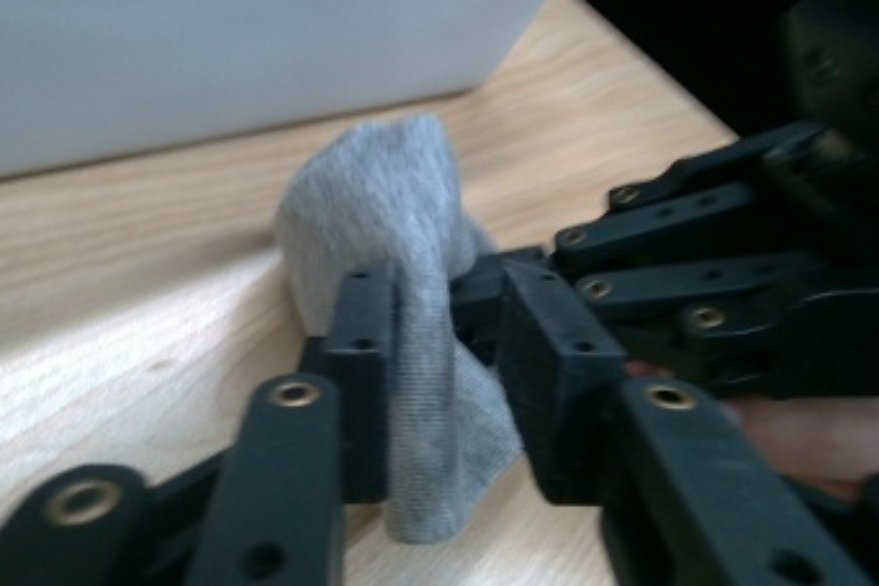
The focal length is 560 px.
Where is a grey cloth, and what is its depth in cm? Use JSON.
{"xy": [371, 196], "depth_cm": 9.4}
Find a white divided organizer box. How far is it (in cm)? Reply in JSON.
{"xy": [26, 70], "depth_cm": 11.1}
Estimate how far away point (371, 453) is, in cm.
7.3
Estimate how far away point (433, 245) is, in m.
0.10
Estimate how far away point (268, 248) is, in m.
0.16
